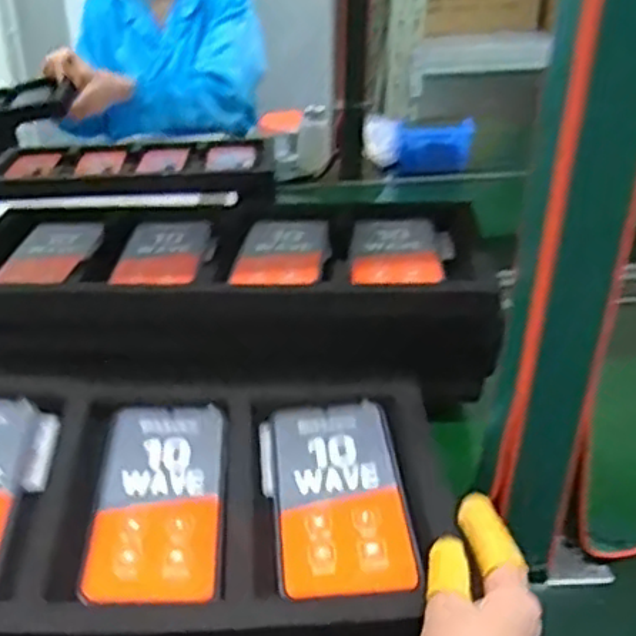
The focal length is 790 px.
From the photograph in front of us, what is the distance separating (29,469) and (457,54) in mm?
1913

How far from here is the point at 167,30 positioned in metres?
1.690

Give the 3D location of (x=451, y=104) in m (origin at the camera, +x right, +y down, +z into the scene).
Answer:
(0.338, -0.537, 2.243)

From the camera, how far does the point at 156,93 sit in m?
1.625

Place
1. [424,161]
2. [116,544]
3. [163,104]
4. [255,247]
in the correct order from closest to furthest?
[116,544], [255,247], [424,161], [163,104]

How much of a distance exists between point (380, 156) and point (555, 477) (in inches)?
39.09

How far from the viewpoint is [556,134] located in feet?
1.390

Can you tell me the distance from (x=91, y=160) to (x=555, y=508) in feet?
3.634

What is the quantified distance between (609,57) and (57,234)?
22.22 inches

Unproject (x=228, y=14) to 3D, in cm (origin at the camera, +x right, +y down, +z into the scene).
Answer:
(-18.4, -58.6, 168.6)

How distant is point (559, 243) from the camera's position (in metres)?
0.436

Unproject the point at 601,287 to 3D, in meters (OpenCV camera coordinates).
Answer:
(0.151, -0.013, 0.454)

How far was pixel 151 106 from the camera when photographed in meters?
1.619

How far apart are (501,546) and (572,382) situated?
0.383ft

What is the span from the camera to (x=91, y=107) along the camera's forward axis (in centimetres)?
158.6

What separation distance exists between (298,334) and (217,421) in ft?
0.539

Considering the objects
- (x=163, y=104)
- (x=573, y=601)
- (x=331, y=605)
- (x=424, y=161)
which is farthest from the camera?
(x=163, y=104)

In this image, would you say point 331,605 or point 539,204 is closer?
point 331,605

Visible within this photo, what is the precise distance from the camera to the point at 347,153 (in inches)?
54.69

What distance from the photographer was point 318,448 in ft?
1.713

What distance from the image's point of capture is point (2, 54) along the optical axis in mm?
2480

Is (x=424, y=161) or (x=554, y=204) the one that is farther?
(x=424, y=161)
